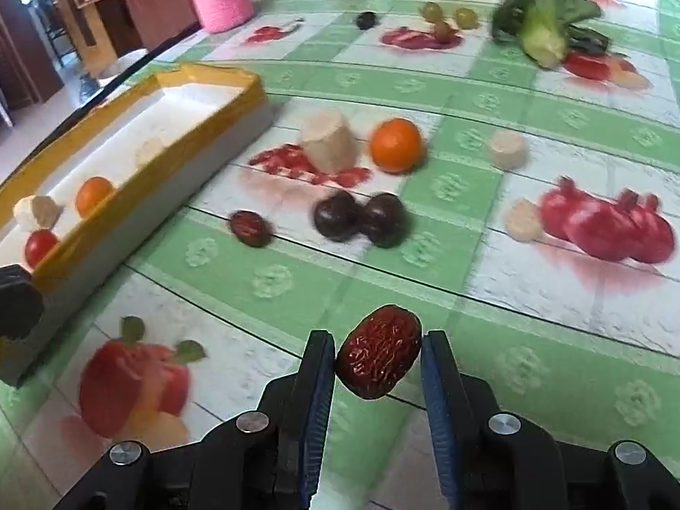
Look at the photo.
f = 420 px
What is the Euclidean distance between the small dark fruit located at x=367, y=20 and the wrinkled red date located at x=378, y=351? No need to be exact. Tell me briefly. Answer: Just about 16 inches.
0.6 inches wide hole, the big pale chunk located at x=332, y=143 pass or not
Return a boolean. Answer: False
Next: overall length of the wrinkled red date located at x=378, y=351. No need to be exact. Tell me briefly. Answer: 1 inch, roughly.
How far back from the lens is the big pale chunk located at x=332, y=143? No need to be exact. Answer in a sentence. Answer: That's 10 inches.
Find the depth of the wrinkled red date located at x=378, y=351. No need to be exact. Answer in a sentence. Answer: The wrinkled red date located at x=378, y=351 sits about 5 inches away.
